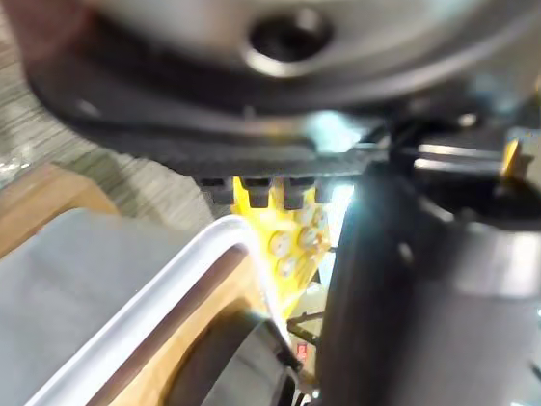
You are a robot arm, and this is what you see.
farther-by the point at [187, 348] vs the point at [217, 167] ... 8.8 inches
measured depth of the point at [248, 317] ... 12.9 inches
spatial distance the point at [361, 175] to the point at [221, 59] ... 1.3 inches
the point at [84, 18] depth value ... 1.5 inches
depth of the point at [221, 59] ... 1.7 inches
